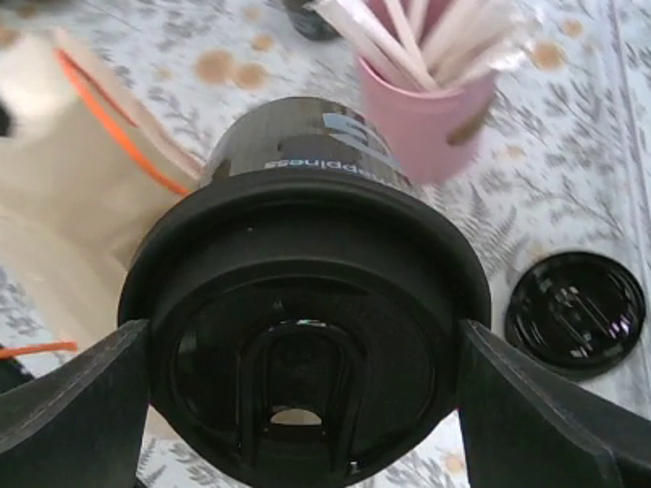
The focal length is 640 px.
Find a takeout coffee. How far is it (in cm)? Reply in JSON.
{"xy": [304, 293], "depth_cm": 13.2}
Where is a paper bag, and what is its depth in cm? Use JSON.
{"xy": [68, 191], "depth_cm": 40.3}
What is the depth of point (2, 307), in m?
0.599
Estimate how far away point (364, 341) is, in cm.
13.9
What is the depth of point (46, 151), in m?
0.377
